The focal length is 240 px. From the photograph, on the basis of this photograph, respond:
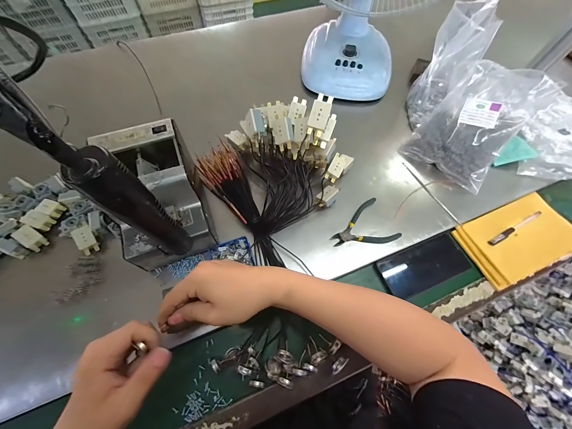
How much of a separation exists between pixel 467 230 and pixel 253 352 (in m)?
0.460

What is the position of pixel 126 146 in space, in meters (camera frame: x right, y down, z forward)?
(-0.230, -0.098, 0.353)

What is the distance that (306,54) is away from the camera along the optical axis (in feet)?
2.127

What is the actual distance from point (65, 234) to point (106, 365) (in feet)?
1.048

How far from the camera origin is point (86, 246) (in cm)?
41.5

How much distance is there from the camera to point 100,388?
0.224 m

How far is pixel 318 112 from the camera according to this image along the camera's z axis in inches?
13.99

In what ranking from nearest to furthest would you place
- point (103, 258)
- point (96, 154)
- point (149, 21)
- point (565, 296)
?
point (96, 154)
point (103, 258)
point (565, 296)
point (149, 21)

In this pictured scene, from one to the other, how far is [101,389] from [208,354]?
0.585ft

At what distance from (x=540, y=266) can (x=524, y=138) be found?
0.308 m

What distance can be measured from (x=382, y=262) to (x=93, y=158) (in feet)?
1.447

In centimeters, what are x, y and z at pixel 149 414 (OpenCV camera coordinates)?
(-19.7, 28.7, 35.0)

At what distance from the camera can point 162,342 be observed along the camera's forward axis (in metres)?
0.368

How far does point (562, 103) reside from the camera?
2.002 ft

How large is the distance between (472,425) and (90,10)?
244.6 centimetres

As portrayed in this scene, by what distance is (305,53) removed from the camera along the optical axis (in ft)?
2.136

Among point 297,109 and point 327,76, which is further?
point 327,76

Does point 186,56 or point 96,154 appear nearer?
point 96,154

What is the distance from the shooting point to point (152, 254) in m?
0.365

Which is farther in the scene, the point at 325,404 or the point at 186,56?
the point at 186,56

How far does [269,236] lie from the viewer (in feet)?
1.448

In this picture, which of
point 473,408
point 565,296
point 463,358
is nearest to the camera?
point 473,408

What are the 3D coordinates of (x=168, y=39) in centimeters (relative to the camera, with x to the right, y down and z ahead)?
(-31.5, -46.8, 65.3)
